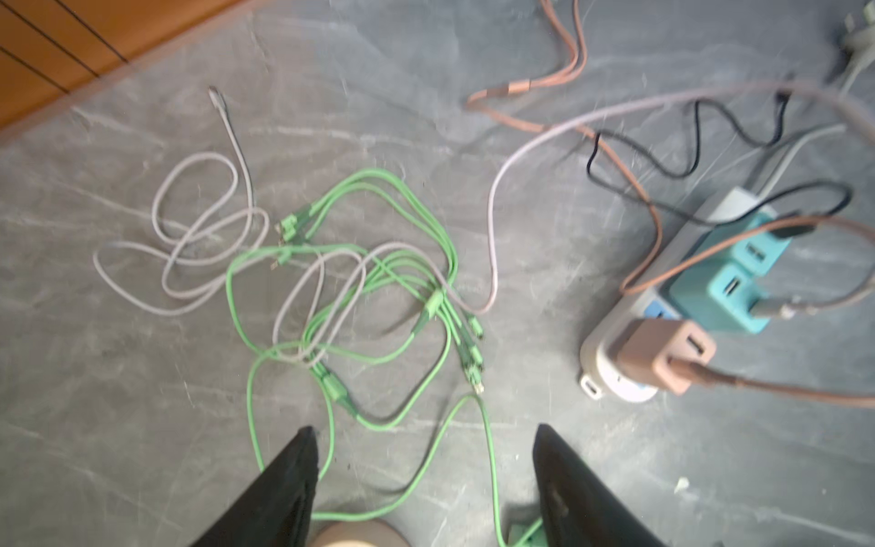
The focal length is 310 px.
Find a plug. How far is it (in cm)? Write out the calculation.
Position in the image: (663, 340)
Edges: (627, 339), (703, 364)
Apparent size = sqrt((703 - 627)^2 + (364 - 339)^2) = 80 px
Physical size: about 4.8 cm
Depth = focal length * physical size / apparent size = 310 * 4.8 / 80 = 18.6 cm
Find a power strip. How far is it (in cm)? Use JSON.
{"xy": [603, 379], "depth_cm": 23.2}
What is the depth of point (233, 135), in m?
0.309
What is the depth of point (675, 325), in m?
0.193
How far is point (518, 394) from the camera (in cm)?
25.6
